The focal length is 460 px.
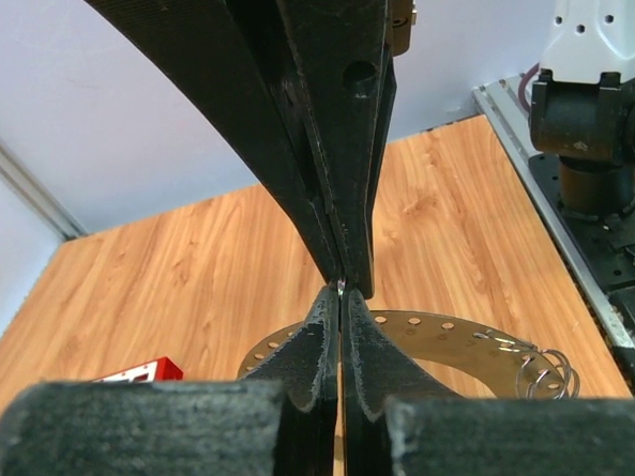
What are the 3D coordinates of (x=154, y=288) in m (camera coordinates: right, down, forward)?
(-0.208, 0.065, 0.609)

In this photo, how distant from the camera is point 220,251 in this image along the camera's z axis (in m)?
0.614

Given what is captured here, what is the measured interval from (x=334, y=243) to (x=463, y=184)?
1.415ft

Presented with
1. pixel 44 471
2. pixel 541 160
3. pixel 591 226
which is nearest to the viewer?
pixel 44 471

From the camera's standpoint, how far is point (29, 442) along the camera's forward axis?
0.033m

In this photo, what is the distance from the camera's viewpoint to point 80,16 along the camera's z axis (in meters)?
0.632

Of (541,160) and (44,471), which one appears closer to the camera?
(44,471)

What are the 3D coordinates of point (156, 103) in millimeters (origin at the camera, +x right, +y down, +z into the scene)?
(-239, -202, 708)

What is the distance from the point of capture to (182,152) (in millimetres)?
762

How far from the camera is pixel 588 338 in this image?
0.345 m

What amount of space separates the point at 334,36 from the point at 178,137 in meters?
0.701

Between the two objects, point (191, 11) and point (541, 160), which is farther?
point (541, 160)

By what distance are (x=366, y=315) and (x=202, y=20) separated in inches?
2.91

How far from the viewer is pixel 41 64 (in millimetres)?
672

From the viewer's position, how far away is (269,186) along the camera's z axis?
0.124m

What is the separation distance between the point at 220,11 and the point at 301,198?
53 millimetres

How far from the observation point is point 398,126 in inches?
28.65

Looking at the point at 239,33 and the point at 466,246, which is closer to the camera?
the point at 239,33

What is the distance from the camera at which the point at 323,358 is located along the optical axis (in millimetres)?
88

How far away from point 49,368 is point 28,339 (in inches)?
3.48

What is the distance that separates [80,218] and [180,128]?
0.890 feet

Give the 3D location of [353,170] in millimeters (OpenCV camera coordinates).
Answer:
(10, -17, 119)

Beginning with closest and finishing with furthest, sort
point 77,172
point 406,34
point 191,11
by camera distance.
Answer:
1. point 191,11
2. point 406,34
3. point 77,172
